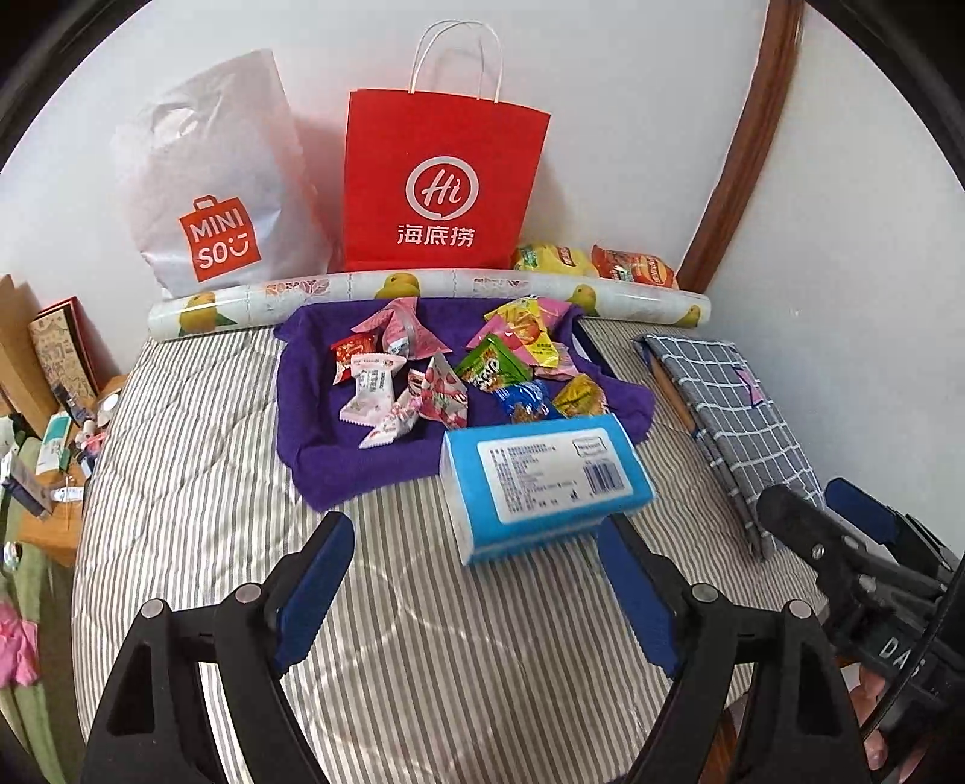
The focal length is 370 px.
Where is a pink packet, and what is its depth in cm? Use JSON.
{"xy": [407, 338], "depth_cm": 35.1}
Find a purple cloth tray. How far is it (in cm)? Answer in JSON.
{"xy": [323, 456], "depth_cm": 26.1}
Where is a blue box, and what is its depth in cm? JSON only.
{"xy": [528, 485], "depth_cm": 25.4}
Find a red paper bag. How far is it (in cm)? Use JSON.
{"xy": [440, 170], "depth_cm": 34.9}
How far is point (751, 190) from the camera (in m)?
0.483
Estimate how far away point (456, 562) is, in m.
0.267
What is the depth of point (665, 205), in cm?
56.8
